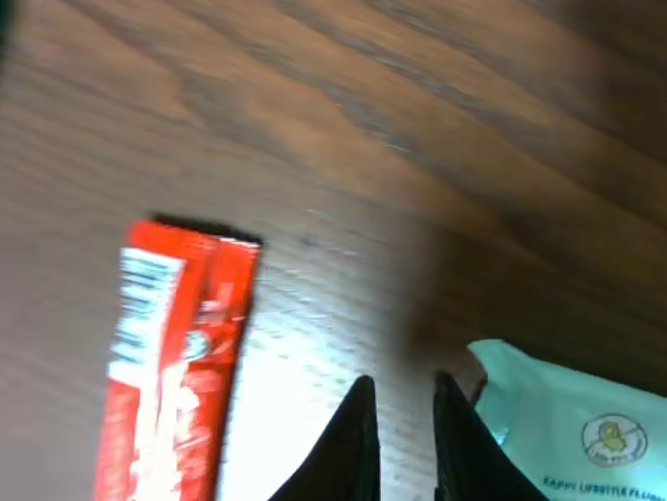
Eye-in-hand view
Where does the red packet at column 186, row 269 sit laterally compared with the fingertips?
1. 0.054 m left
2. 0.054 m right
1

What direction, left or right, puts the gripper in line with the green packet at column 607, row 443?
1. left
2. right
2

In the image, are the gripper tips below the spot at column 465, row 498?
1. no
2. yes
1

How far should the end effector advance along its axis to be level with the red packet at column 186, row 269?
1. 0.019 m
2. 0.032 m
2

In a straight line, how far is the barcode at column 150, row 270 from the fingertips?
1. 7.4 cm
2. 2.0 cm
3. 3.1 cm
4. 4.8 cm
1

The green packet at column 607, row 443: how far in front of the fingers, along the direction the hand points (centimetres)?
1.2 cm.

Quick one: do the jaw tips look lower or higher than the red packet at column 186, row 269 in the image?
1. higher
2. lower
2

